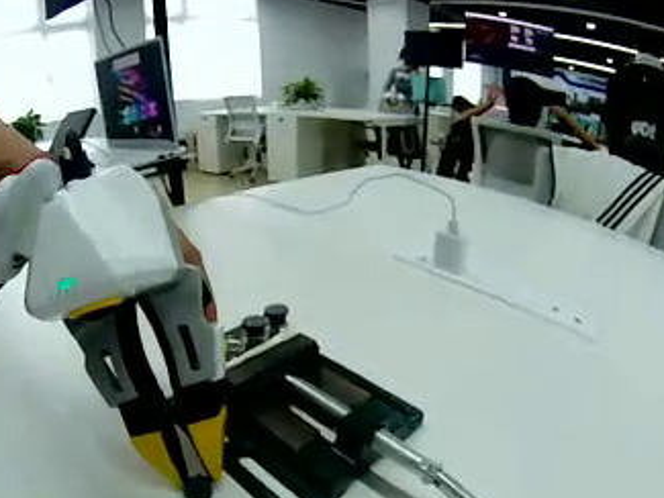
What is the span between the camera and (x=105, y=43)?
3.773m

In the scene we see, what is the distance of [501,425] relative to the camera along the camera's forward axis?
305 mm

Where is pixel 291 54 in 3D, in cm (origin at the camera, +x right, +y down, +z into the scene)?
(-45.1, -269.9, 553.1)

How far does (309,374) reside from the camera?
0.312 metres

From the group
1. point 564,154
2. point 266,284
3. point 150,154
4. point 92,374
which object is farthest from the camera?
point 564,154

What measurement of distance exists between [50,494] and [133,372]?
112 millimetres

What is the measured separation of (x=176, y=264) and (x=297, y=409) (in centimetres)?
14.2

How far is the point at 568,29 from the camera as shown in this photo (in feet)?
15.393

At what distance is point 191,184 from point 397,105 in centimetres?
223.7

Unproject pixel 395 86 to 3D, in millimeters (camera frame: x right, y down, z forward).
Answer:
(669, -1620, 4090)

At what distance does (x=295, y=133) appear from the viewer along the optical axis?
12.679 ft

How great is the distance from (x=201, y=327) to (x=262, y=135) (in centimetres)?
422.7

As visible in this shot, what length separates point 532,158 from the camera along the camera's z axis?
1767mm

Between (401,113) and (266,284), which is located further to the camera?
(401,113)

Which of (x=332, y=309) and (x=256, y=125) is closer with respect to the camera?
(x=332, y=309)

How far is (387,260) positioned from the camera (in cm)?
60.3

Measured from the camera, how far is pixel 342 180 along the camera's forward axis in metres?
1.072

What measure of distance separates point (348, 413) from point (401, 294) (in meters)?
0.268

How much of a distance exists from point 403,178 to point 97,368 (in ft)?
3.346

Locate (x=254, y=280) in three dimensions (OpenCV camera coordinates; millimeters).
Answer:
(-95, 39, 524)

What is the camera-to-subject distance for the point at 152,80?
806mm

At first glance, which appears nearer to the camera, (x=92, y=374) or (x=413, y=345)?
(x=92, y=374)

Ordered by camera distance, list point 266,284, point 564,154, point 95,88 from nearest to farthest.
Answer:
point 266,284
point 564,154
point 95,88
